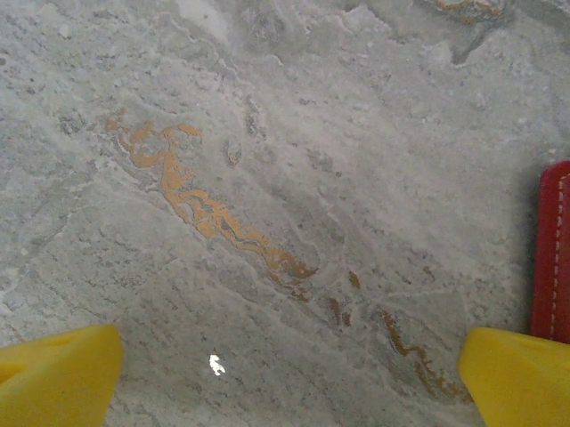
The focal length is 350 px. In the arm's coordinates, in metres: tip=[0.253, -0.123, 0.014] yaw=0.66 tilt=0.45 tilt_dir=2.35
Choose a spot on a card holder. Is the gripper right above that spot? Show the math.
Card holder: pixel (552, 253)
Going straight down, the gripper lands at: (294, 342)
Gap right in the image ≈ 0.065 m
Gap up in the image ≈ 0.025 m
Image right, in the arm's axes = (cos(yaw), sin(yaw)) = (cos(0.66), sin(0.66)) = (0.790, 0.613)
Image up, in the arm's axes = (-sin(yaw), cos(yaw)) = (-0.613, 0.790)
Move = gap right × image right + gap up × image up = 0.065 × (0.790, 0.613) + 0.025 × (-0.613, 0.790) = (0.036, 0.060) m
Target = tip + move = (0.253, -0.123) + (0.036, 0.060) = (0.289, -0.063) m
Distance to move = √(0.036² + 0.060²) = 0.070 m
Lined up (within 0.02 m)? 0.070 ≥ 0.02, so no
